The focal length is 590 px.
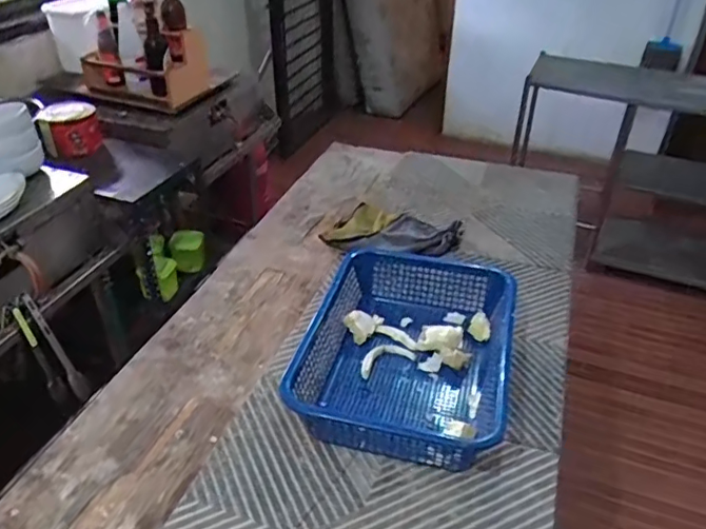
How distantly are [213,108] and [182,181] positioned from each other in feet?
0.95

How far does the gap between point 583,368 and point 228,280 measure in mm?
1540

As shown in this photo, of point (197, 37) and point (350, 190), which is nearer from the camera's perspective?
point (350, 190)

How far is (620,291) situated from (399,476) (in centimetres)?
198.1

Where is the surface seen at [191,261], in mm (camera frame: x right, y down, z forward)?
(-496, -8, 1802)

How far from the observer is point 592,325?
225.6 centimetres

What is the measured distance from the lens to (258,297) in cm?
96.5

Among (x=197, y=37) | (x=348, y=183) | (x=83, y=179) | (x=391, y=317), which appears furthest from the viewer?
(x=197, y=37)

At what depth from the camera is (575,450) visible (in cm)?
183.2

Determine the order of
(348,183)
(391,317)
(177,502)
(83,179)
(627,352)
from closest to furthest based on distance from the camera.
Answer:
1. (177,502)
2. (391,317)
3. (348,183)
4. (83,179)
5. (627,352)

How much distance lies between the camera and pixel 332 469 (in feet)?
2.27

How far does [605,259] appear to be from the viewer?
2.50 meters

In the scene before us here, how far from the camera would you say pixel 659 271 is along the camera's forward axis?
250.9cm

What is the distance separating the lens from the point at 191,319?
913mm

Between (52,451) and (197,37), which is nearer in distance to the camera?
(52,451)

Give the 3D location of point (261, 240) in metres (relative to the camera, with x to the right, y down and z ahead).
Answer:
(-0.168, -0.044, 1.084)

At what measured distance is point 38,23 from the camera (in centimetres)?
199.7

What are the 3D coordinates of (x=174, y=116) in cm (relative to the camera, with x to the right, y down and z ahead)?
(-51.2, -42.5, 168.3)

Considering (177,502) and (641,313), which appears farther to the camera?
(641,313)

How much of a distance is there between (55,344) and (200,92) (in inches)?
33.34

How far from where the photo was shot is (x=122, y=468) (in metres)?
0.70

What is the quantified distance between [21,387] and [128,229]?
44.6cm

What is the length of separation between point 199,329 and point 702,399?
1.93 m
